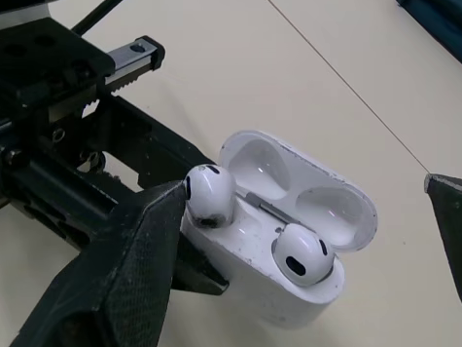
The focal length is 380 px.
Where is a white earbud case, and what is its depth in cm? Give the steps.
Pixel: (286, 187)
Endpoints: (236, 299), (315, 161)
Span in the image = √((315 - 236)² + (299 - 161)²) = 159 px
Real span ≈ 4.7 cm
Distance = focal length × real span / span in the image = 380 × 4.7 / 159 = 11.2 cm
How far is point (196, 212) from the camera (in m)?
0.103
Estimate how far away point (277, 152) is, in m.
0.116
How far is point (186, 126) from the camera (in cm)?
26.3
